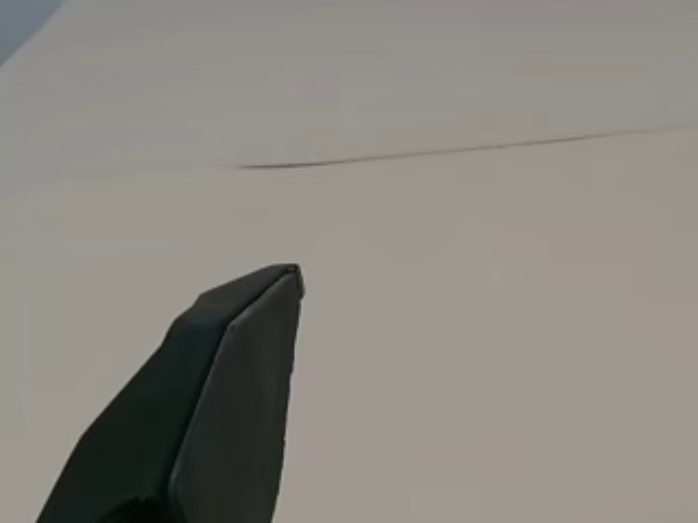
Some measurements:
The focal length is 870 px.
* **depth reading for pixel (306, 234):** 37.2cm
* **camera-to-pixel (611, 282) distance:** 31.6cm
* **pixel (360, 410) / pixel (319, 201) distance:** 14.3cm
